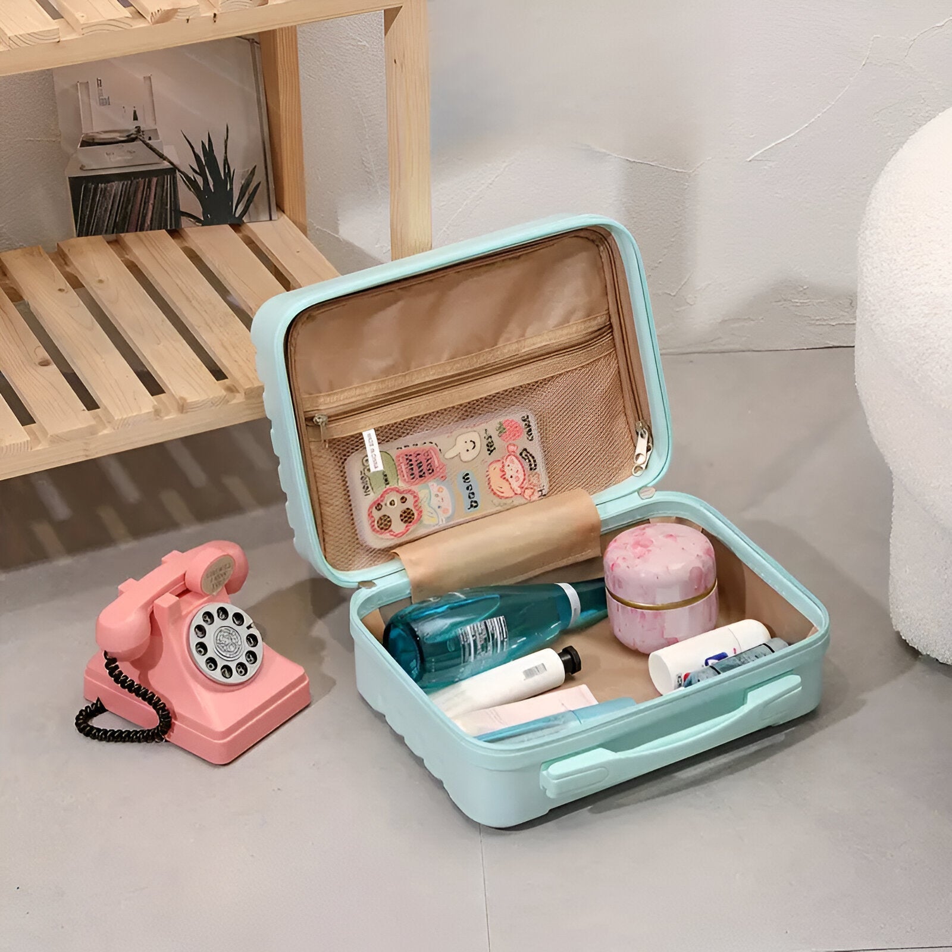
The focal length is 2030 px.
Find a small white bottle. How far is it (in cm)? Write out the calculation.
Pixel: (509, 683)
Endpoints: (437, 705), (580, 658)
Span in the image = sqrt((580 - 437)**2 + (705 - 658)**2) = 151 px
Physical span ~ 11.3 cm
Distance = focal length * physical span / span in the image = 2030 * 11.3 / 151 = 151.9 cm
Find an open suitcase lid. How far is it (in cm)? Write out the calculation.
Pixel: (412, 266)
Endpoints: (271, 418), (648, 312)
Span in the image = sqrt((648 - 271)**2 + (418 - 312)**2) = 392 px
Physical span ~ 29.4 cm
Distance = focal length * physical span / span in the image = 2030 * 29.4 / 392 = 152.2 cm
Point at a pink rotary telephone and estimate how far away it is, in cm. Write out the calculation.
Pixel: (188, 660)
Endpoints: (120, 585), (263, 736)
Span in the image = sqrt((263 - 120)**2 + (736 - 585)**2) = 208 px
Physical span ~ 15.5 cm
Distance = focal length * physical span / span in the image = 2030 * 15.5 / 208 = 151.3 cm
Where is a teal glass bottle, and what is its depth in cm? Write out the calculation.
Pixel: (487, 626)
Endpoints: (390, 651), (604, 596)
Span in the image = sqrt((604 - 390)**2 + (651 - 596)**2) = 221 px
Physical span ~ 16.9 cm
Distance = focal length * physical span / span in the image = 2030 * 16.9 / 221 = 155.2 cm
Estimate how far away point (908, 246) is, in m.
1.37
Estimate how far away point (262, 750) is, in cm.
153.1
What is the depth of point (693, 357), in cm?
202.0
